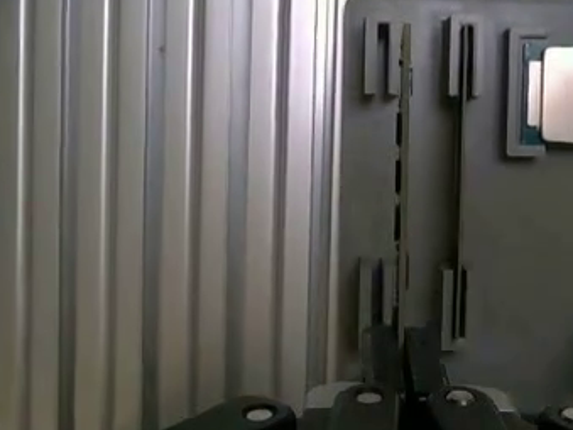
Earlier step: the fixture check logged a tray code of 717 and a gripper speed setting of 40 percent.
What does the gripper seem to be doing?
Handling a thin upright strip
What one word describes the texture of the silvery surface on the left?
Ridged
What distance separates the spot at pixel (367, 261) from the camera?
308 mm
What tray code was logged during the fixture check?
717
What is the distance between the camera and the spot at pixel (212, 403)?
329 mm
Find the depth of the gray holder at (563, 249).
300 mm
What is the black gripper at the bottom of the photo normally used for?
It is used to grasp and move objects.
